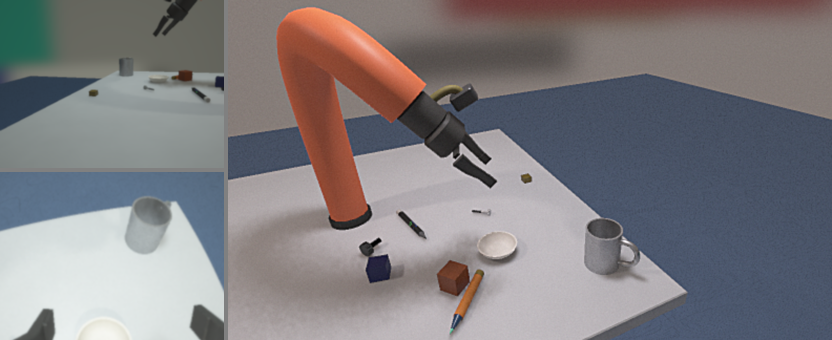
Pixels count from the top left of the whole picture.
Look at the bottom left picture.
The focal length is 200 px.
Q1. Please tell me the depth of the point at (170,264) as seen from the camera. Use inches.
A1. About 13.8 in.

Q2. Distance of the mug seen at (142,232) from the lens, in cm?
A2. About 30.5 cm.

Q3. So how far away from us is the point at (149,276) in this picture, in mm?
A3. About 335 mm.

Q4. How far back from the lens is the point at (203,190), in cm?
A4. About 198.1 cm.

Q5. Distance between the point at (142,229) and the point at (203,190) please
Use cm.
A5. About 205.6 cm.

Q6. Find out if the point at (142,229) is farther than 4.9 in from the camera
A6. Yes.

